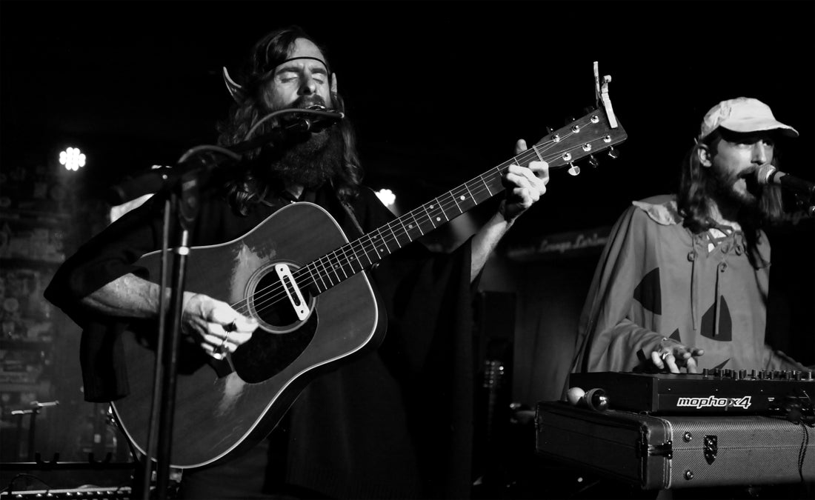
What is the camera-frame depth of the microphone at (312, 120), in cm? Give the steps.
Opposite edges: (281, 119), (344, 118)
Physical size parallel to the image plane ~ 20.0 cm
Size in pixels = sqrt((344 - 281)**2 + (119 - 118)**2) = 63 px
Focal length ~ 660 px
Distance from the camera = focal length * physical size / size in pixels = 660 * 20.0 / 63 = 209.5 cm
